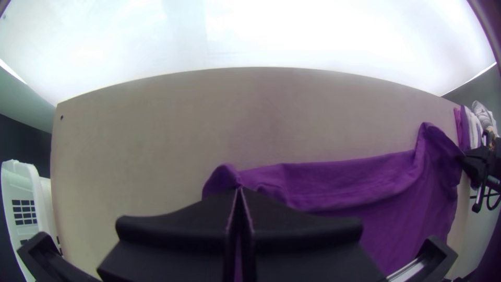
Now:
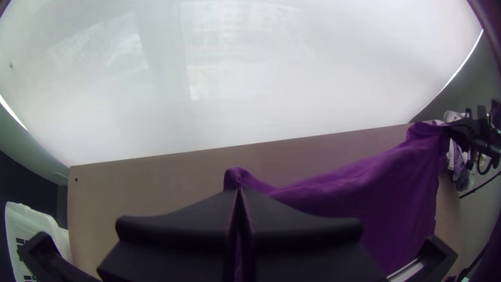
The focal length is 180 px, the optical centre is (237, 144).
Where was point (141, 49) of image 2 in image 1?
out of view
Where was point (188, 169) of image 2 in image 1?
[196, 91]
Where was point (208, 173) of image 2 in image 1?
[223, 97]
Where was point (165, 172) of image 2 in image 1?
[165, 94]
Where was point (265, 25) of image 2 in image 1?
out of view
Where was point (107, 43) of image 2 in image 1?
out of view
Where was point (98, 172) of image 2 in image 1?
[85, 103]
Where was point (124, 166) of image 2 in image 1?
[115, 92]
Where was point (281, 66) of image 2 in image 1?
[314, 0]
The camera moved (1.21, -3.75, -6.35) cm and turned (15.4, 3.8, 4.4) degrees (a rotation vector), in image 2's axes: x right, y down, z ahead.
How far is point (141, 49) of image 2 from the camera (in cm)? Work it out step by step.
Match in image 1: out of view, so can't triangulate
Estimated depth ≈ 28.2 cm
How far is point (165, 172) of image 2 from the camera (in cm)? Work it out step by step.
Match in image 1: (165, 94)
Lens distortion: too large to triangulate
Estimated depth ≈ 23.9 cm
